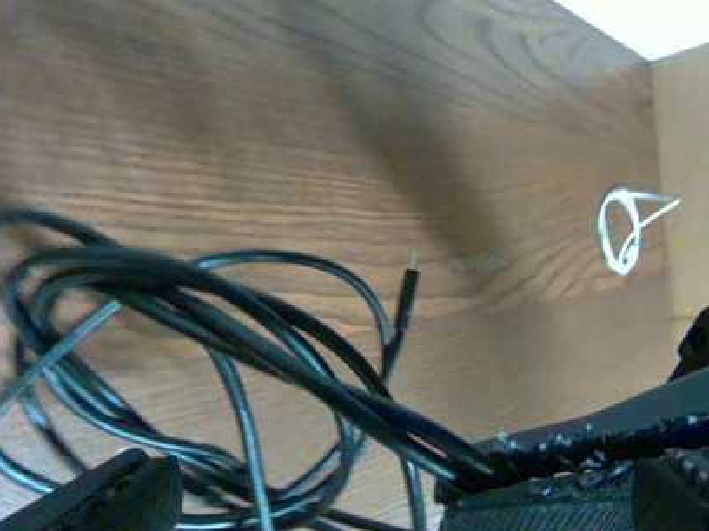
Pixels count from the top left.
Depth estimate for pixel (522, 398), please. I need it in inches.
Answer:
21.4 in
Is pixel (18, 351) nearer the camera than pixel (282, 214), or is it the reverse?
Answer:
Pixel (18, 351)
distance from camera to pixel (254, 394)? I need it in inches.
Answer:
13.8 in
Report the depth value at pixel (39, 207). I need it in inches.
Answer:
11.2 in
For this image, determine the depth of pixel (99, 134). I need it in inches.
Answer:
12.0 in
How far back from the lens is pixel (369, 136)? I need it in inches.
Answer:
17.1 in
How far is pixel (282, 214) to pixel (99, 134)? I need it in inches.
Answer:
4.5 in
